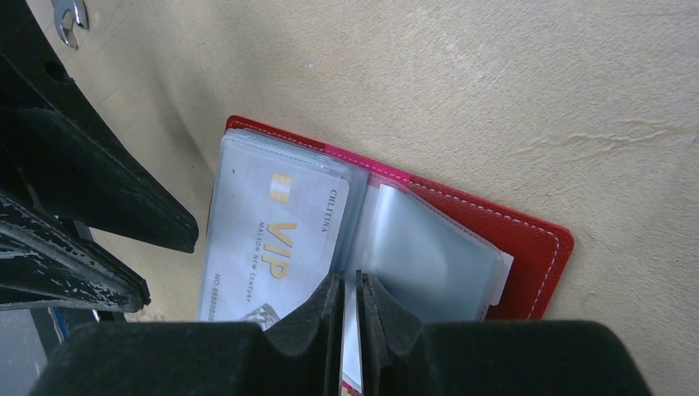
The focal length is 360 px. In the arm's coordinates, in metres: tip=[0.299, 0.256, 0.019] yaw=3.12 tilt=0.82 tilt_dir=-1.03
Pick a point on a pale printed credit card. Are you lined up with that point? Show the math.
Pale printed credit card: at (278, 205)
Where the gripper would land if lowered vertically: (351, 289)
Error right in the image ~ -0.026 m
Error up in the image ~ 0.034 m
Image right, in the arm's axes = (cos(yaw), sin(yaw)) = (cos(3.12), sin(3.12)) = (-1.000, 0.022)
Image up, in the arm's axes = (-sin(yaw), cos(yaw)) = (-0.022, -1.000)
Move = error right * image right + error up * image up = -0.026 * (-1.000, 0.022) + 0.034 * (-0.022, -1.000) = (0.025, -0.035) m
Target = tip + move = (0.299, 0.256) + (0.025, -0.035) = (0.324, 0.221) m
Distance to move = sqrt(0.025**2 + (-0.035)**2) = 0.043 m
Lined up (within 0.02 m)? 0.043 >= 0.02, so no
